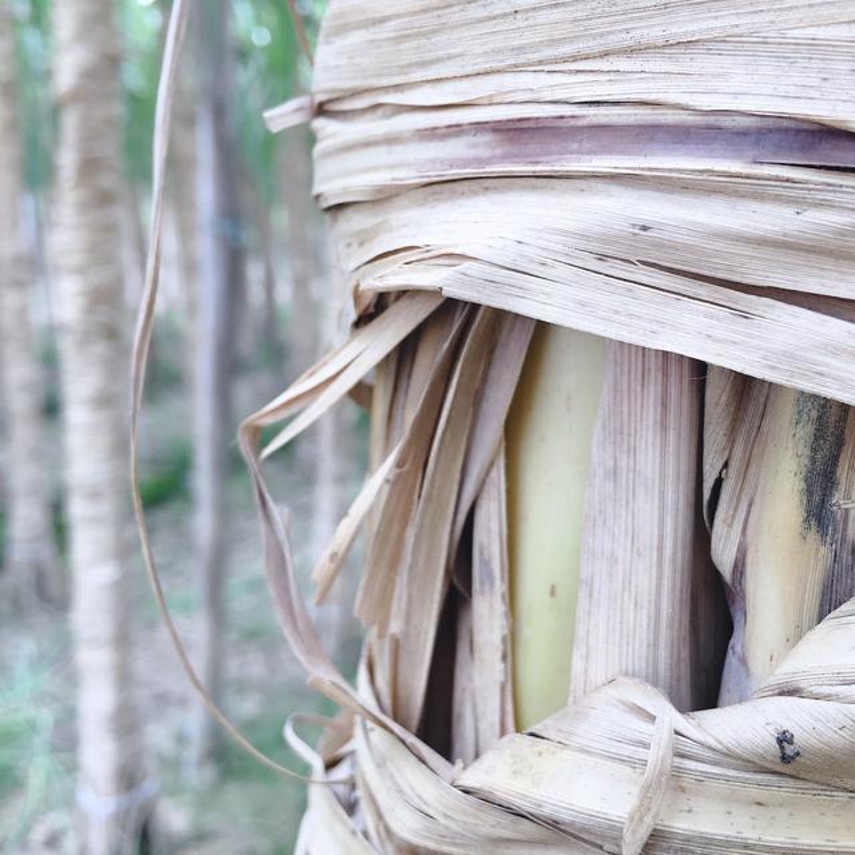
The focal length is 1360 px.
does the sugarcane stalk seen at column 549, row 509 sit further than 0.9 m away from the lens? no
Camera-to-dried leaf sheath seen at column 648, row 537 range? about 0.436 m
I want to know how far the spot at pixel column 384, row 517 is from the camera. about 0.482 m
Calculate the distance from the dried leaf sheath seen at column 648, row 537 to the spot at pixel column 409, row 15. about 0.184 m
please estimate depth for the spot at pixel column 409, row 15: about 0.432 m
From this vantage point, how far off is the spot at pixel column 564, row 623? about 0.459 m
